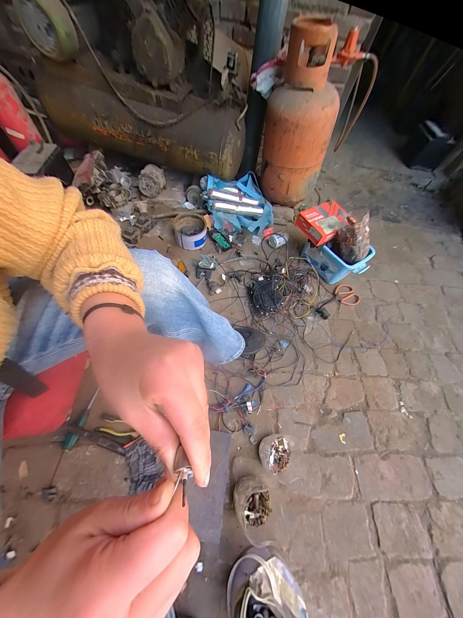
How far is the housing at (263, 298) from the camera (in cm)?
84.7
